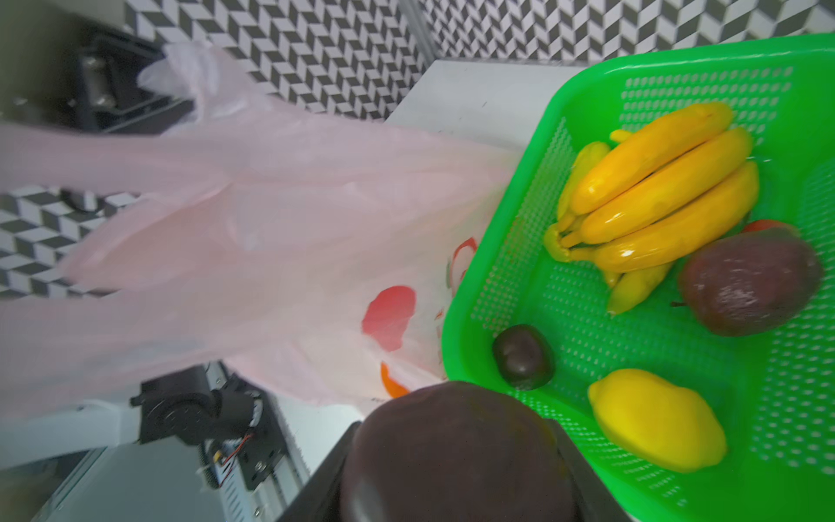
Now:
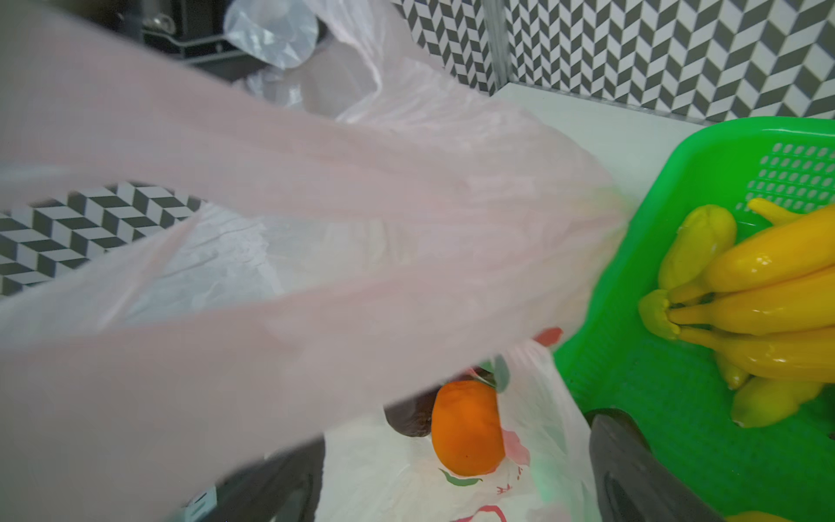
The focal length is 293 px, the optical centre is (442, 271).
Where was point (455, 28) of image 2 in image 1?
[372, 19]
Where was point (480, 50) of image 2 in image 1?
[402, 34]
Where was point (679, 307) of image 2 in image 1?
[567, 234]
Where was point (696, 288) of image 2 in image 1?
[570, 215]
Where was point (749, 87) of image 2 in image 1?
[628, 25]
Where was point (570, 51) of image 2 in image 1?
[480, 20]
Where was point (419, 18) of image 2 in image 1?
[334, 20]
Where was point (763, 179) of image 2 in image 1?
[628, 110]
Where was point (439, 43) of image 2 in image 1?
[359, 38]
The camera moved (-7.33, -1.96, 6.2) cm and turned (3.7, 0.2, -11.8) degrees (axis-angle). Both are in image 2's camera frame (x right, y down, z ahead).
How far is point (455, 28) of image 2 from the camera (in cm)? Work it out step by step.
In image 1: (372, 19)
Lens distortion: small, but non-square pixels can throw off triangulation
Depth ≈ 60.1 cm
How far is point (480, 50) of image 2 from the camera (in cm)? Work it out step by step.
In image 1: (402, 34)
Lens distortion: small, but non-square pixels can throw off triangulation
Depth ≈ 65.3 cm
